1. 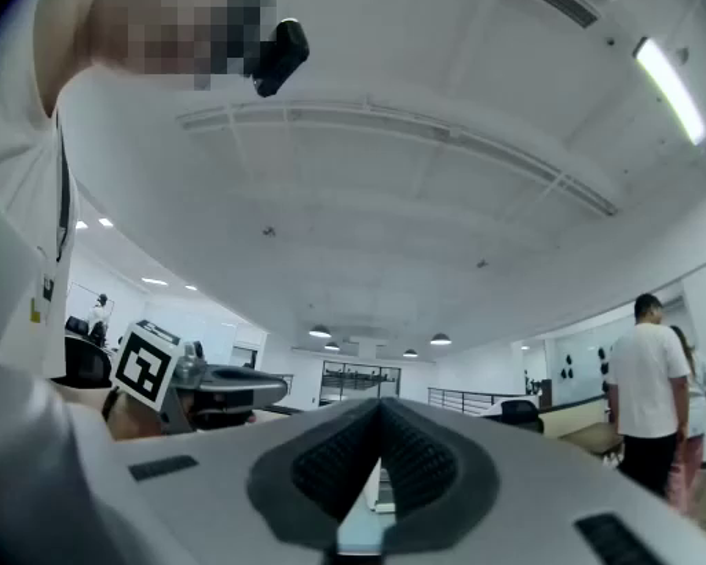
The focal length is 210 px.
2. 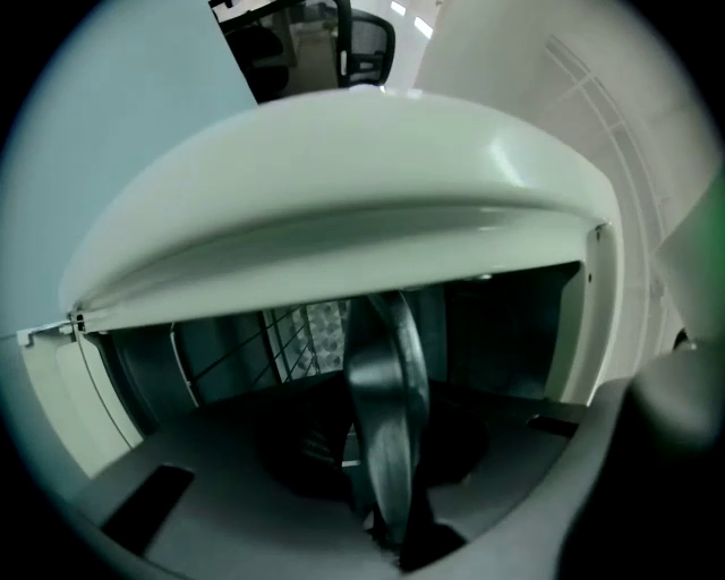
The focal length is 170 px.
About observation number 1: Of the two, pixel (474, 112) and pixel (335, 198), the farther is pixel (335, 198).
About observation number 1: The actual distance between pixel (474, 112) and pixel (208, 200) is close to 3.2 meters.
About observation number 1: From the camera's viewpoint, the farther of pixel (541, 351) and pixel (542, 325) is pixel (541, 351).
